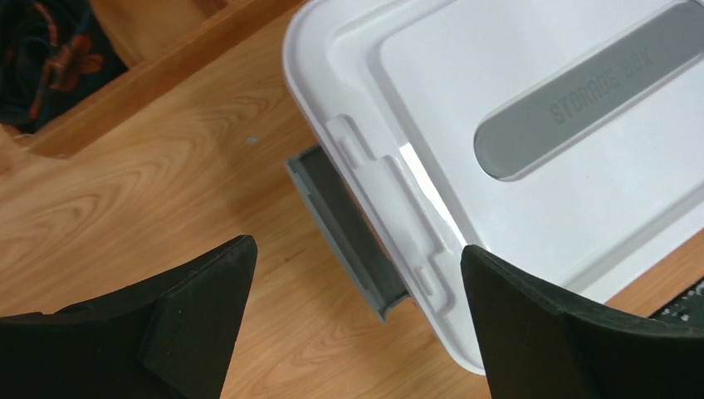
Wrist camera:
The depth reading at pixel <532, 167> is 18.2cm.
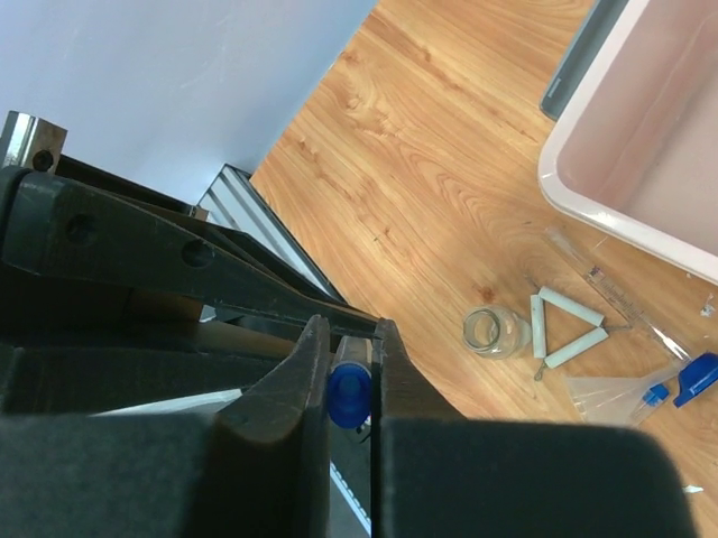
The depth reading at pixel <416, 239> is 50.0cm.
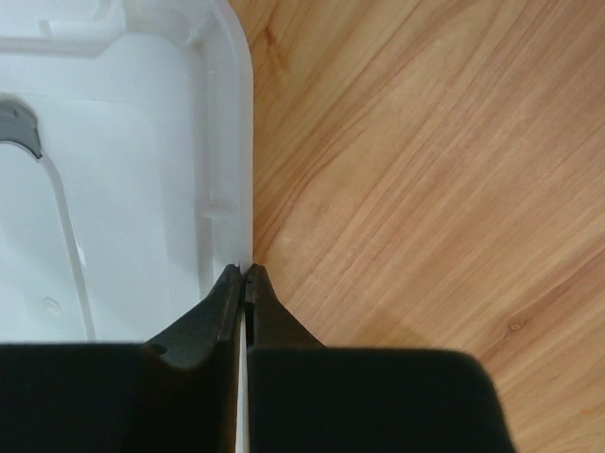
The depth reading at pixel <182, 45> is 12.8cm.
